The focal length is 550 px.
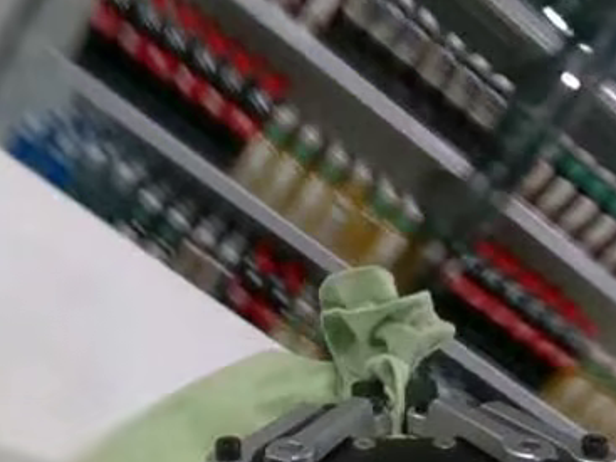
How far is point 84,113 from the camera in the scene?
1.464m

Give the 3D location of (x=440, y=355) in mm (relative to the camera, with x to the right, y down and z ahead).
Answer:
(384, 357, 1546)

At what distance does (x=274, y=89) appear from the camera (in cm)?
127.0

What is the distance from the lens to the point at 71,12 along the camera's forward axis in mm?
1219

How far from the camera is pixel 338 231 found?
1.288 metres

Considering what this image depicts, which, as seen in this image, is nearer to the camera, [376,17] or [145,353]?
[145,353]

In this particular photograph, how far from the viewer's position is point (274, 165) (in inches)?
49.65

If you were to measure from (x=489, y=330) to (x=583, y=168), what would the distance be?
45.4 cm

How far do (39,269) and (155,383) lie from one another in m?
0.134

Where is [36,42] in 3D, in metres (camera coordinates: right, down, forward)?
(-0.557, -0.387, 1.200)

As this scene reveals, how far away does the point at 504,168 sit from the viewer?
112.3 centimetres

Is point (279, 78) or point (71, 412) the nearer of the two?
point (71, 412)

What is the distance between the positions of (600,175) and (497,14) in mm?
458

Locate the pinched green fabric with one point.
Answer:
(376,326)

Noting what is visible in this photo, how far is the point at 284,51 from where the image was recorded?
59.01 inches

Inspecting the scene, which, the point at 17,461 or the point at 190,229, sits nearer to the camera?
the point at 17,461

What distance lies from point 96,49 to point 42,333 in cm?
98.7

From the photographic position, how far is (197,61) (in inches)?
48.27
